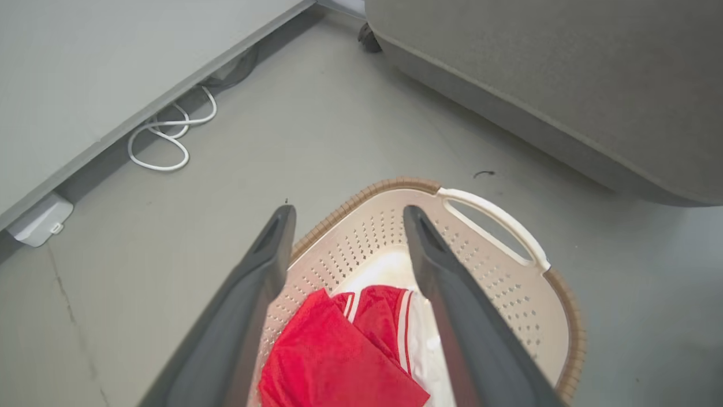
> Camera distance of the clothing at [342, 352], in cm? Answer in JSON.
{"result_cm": 31}
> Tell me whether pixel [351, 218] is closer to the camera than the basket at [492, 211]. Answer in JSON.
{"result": false}
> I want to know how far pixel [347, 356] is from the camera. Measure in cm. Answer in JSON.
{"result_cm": 31}
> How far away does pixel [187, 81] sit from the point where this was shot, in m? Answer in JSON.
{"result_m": 0.51}
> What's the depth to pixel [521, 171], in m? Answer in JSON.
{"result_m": 0.45}
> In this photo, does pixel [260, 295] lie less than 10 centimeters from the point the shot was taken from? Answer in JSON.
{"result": true}
